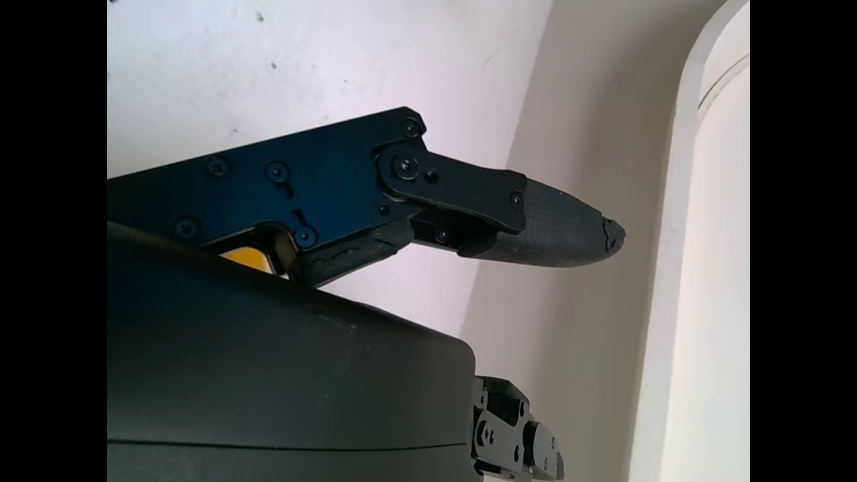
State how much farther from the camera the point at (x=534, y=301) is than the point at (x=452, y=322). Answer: Roughly 13.4 centimeters.
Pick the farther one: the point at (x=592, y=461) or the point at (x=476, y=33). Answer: The point at (x=592, y=461) sits farther back.
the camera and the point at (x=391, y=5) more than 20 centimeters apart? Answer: yes
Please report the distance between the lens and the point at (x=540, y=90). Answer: Close to 85.8 centimeters.
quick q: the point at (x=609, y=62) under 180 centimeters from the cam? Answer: yes
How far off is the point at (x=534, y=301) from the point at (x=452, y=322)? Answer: 19.9 centimeters
